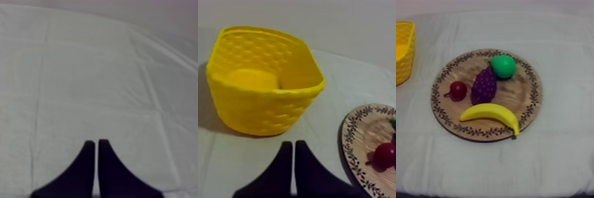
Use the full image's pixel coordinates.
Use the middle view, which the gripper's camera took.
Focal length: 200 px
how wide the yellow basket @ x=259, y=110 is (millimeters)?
approx. 173 millimeters
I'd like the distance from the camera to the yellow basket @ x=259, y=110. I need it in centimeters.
approx. 29.5 centimeters
